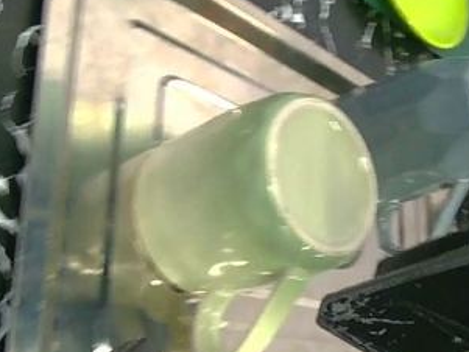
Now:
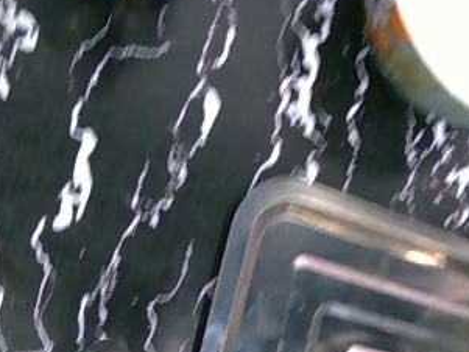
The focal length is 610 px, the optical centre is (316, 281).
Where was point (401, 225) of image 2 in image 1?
out of view
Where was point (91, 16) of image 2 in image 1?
out of view
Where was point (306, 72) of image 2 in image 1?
out of view
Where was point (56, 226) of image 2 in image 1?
out of view
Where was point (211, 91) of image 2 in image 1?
out of view
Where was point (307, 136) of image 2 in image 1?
out of view
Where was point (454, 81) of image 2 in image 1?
out of view
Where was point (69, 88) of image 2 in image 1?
out of view
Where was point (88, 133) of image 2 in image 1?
out of view
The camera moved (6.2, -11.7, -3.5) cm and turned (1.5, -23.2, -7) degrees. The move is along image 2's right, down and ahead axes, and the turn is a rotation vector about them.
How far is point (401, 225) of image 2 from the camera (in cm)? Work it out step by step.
In image 1: out of view, so can't triangulate
Depth ~ 38.0 cm
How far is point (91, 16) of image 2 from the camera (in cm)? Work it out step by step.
In image 1: out of view, so can't triangulate
Depth ~ 32.0 cm
